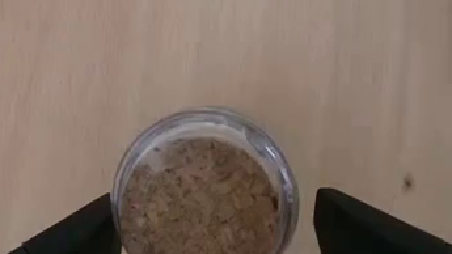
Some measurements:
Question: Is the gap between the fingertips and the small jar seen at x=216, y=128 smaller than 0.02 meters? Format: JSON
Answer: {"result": false}

